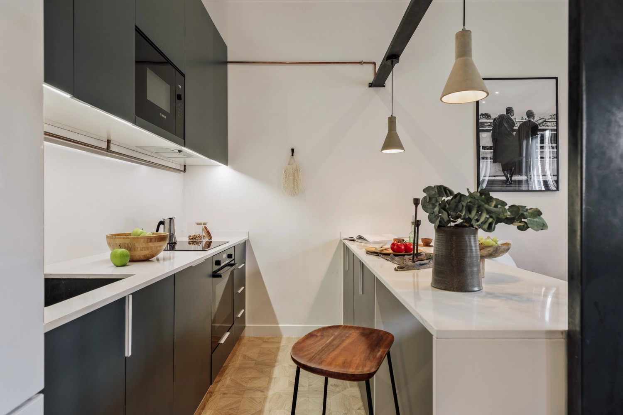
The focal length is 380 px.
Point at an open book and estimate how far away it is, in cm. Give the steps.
Pixel: (372, 238)
Edge pixels: (344, 239), (395, 237)
Apparent size = √((395 − 344)² + (239 − 237)²) = 51 px
Real size ≈ 39.3 cm
Distance = focal length × real size / apparent size = 380 × 39.3 / 51 = 292.8 cm
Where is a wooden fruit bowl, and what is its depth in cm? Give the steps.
Pixel: (138, 244)
Edge pixels: (106, 242), (165, 245)
Apparent size = √((165 − 106)² + (245 − 242)²) = 59 px
Real size ≈ 30.9 cm
Distance = focal length × real size / apparent size = 380 × 30.9 / 59 = 199.0 cm
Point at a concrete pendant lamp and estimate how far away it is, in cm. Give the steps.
Pixel: (392, 132)
Edge pixels: (392, 54), (392, 152)
Apparent size = 152 − 54 = 98 px
Real size ≈ 70.6 cm
Distance = focal length × real size / apparent size = 380 × 70.6 / 98 = 273.8 cm
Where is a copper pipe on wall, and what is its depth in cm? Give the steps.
Pixel: (305, 63)
Edge pixels: (227, 62), (376, 64)
Apparent size = √((376 − 227)² + (64 − 62)²) = 149 px
Real size ≈ 129.4 cm
Distance = focal length × real size / apparent size = 380 × 129.4 / 149 = 330.0 cm
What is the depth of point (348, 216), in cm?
334.4
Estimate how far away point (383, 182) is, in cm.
335.0
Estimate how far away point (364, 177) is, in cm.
335.0
